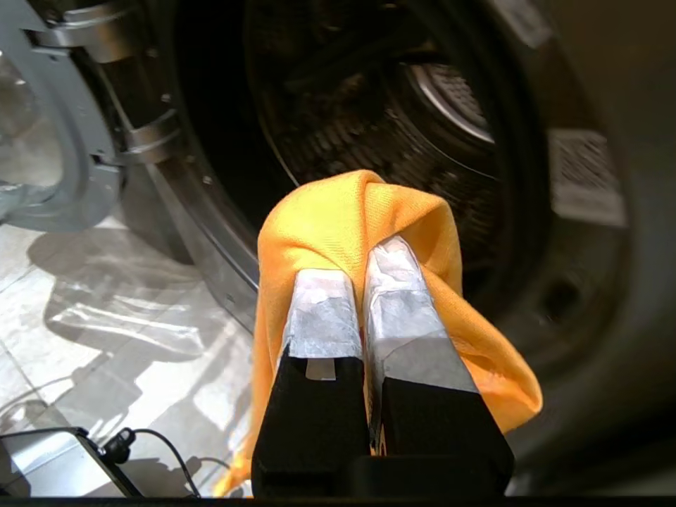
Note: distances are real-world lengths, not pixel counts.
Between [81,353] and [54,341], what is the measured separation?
0.249 ft

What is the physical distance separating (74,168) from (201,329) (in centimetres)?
49.1

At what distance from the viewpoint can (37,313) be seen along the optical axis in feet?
3.243

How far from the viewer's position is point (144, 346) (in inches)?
37.09

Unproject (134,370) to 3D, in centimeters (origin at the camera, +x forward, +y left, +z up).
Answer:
(91.4, 42.2, -24.1)

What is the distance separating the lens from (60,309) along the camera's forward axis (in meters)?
0.994

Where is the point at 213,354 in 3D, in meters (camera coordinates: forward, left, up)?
(0.931, 0.259, -0.210)

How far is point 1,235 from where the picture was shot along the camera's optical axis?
3.655 feet

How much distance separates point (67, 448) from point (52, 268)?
2.020ft

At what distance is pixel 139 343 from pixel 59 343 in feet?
0.587

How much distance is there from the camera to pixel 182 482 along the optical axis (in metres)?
0.791

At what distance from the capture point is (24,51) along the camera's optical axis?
1.430ft

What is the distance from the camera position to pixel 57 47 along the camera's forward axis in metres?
0.429

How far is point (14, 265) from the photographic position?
106.1cm

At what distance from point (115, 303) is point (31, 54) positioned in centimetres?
67.4

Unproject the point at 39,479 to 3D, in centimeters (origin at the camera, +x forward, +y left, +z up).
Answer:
(55.5, 38.1, -29.0)

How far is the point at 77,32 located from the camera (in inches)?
16.30

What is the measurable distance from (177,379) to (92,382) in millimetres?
178
